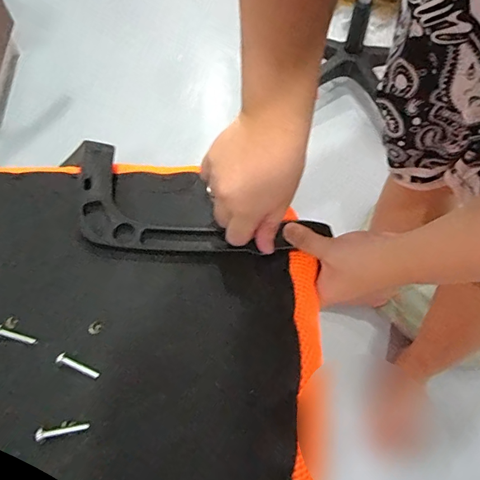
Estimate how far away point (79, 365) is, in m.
0.334
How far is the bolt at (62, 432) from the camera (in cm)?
31.1
